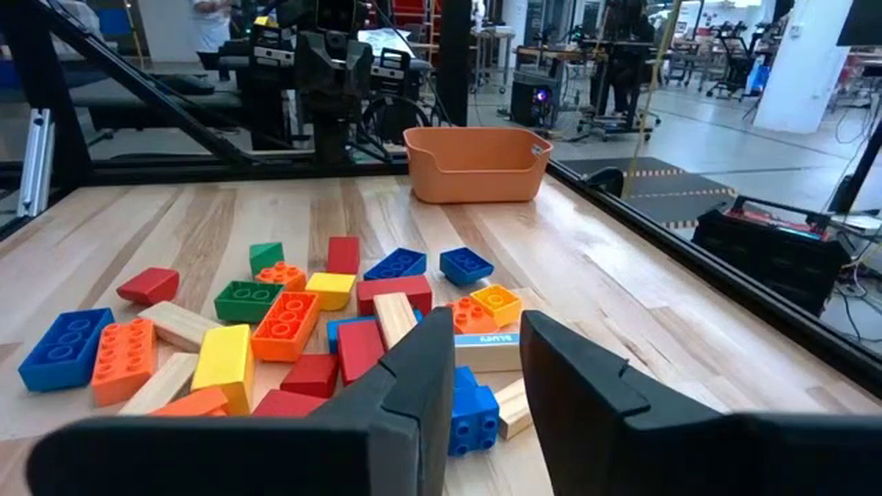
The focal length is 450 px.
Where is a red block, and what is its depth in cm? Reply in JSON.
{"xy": [152, 288], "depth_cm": 37.1}
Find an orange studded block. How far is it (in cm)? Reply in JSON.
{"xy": [473, 321], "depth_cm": 35.2}
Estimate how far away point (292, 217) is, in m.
0.57
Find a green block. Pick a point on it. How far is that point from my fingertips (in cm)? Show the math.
Where the fingertips would meet: at (491, 328), depth ~ 10.9 cm
Green block: at (243, 302), depth ~ 35.6 cm
Forward = object depth - fingertip depth = 35.6 - 10.9 = 24.7 cm
Right of the fingertips ~ -17.4 cm
Down from the fingertips ~ 2.2 cm
Straight-line distance = sqrt(forward**2 + right**2 + down**2) = sqrt(24.7**2 + (-17.4)**2 + 2.2**2) = 30.3 cm
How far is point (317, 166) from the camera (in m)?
0.72
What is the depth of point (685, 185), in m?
3.49
